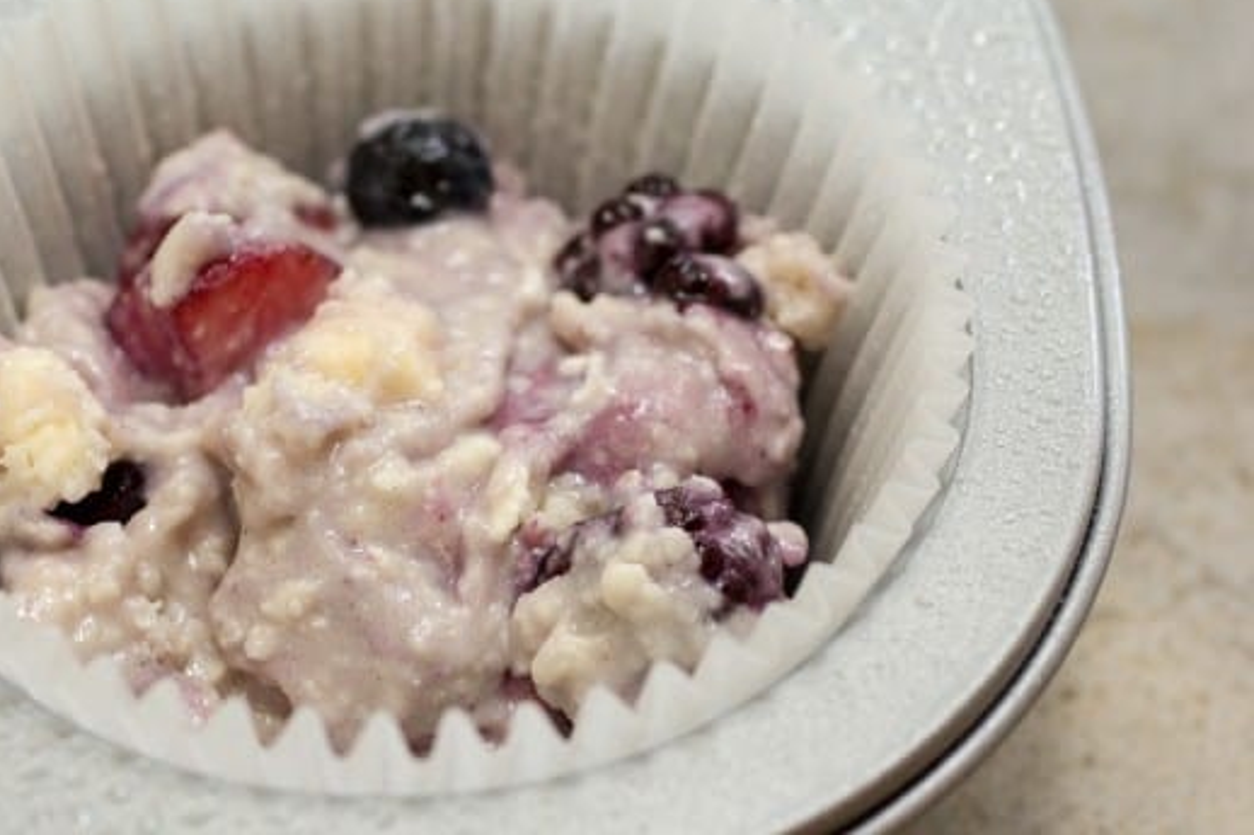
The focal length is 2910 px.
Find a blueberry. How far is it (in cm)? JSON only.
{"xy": [417, 173], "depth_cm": 18.9}
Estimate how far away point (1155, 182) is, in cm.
23.8
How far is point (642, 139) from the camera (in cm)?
20.0
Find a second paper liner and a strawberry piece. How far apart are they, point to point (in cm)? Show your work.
Second paper liner: at (298, 98), depth ≈ 20.2 cm
Strawberry piece: at (219, 315), depth ≈ 17.6 cm
Difference across the image ≈ 1.6 cm
Depth difference = 20.2 - 17.6 = 2.6 cm
Total distance = √(difference across the image² + depth difference²) = √(1.6² + 2.6²) = 3.1 cm
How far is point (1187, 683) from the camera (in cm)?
19.4
